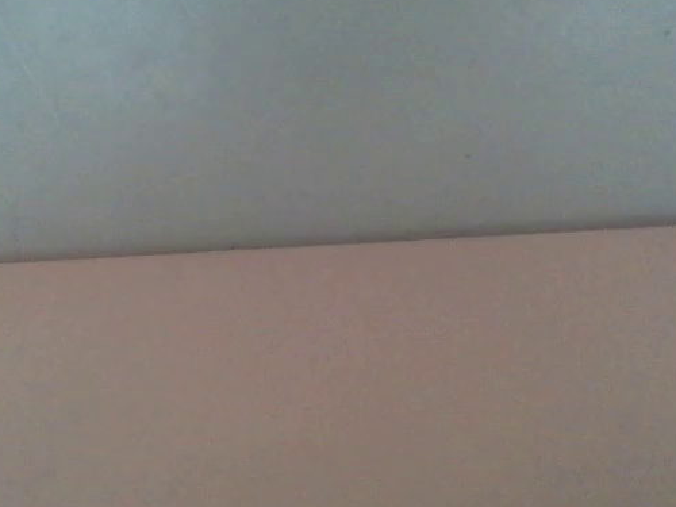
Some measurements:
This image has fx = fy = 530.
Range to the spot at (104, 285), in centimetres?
7.1 cm

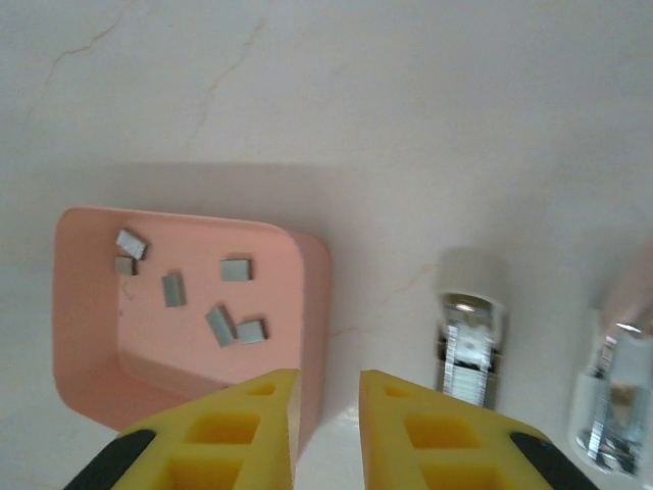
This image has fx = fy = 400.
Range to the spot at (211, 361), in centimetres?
25.4 cm

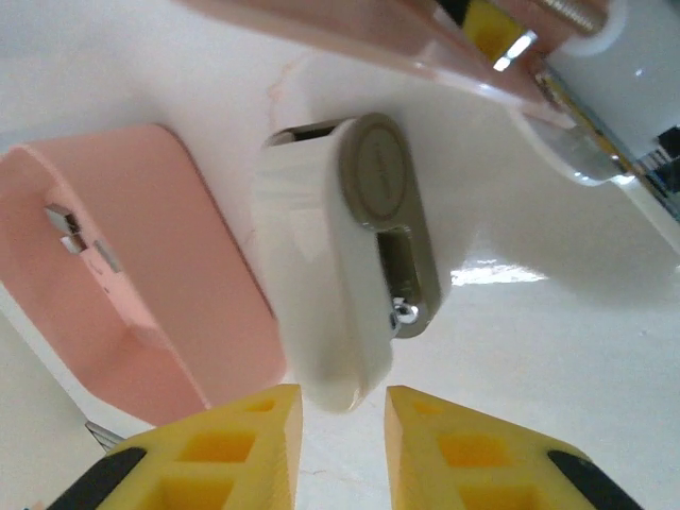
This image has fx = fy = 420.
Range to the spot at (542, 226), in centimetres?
9.0 cm

